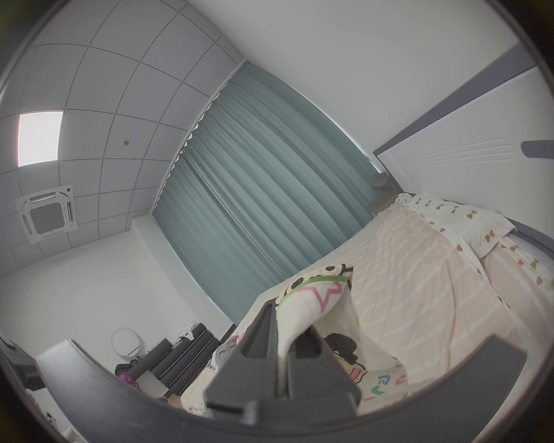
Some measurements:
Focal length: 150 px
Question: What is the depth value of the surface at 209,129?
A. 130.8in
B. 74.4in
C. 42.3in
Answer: B. 74.4in

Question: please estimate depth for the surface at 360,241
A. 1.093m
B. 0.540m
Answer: A. 1.093m

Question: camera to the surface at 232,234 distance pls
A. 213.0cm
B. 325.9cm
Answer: A. 213.0cm

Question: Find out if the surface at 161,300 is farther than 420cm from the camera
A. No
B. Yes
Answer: A. No

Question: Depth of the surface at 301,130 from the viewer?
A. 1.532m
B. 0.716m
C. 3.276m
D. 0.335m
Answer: A. 1.532m

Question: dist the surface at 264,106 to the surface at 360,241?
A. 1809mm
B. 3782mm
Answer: A. 1809mm

